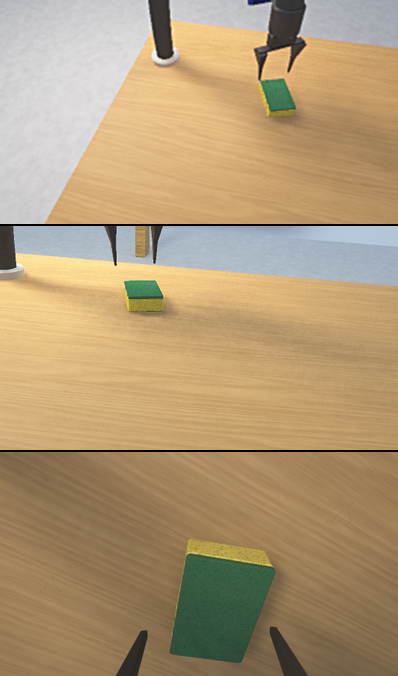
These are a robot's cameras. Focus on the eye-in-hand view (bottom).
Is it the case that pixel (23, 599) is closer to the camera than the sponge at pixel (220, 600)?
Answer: No.
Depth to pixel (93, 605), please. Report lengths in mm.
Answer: 264 mm.
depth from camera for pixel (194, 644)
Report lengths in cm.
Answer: 24.4 cm.
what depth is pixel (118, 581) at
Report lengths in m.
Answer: 0.249 m.
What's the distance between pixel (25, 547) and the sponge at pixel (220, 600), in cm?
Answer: 17.5 cm.
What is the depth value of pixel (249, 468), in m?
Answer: 0.197 m.
